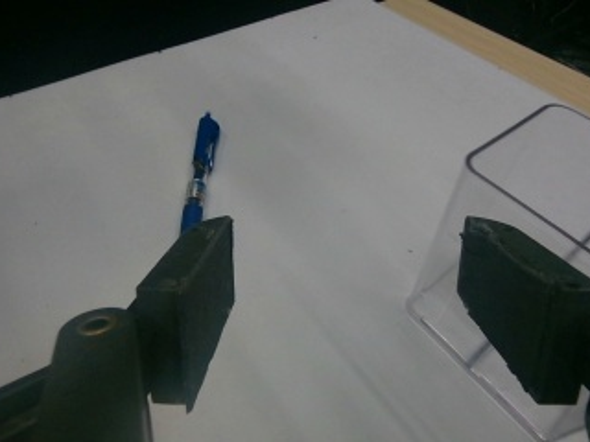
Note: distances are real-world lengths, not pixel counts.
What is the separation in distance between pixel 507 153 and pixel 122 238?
0.20 m

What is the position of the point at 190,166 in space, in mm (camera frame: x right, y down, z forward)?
(-70, -37, 275)

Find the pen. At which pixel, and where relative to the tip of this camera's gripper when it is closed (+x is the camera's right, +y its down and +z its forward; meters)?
(200,175), offset (-0.075, -0.036, 0.153)

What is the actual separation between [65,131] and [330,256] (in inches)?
8.55

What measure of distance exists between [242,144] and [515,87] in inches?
9.57

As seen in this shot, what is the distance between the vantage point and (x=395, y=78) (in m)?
0.35

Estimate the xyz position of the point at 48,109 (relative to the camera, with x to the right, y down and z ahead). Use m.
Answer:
(-0.189, -0.086, 0.313)

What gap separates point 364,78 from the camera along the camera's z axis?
349mm

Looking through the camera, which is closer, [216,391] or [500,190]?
[500,190]

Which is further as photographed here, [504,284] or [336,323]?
[336,323]

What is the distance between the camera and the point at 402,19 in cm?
42.3

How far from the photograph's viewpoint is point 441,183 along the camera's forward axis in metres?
0.27

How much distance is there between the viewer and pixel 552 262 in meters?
0.08

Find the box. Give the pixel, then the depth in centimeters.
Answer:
(550, 175), 16.5 centimeters

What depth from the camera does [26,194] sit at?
0.26 metres

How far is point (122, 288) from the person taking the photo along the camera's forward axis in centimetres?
21.6

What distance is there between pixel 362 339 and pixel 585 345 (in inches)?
5.32

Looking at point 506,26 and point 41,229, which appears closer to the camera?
point 41,229

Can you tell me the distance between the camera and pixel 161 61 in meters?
0.36
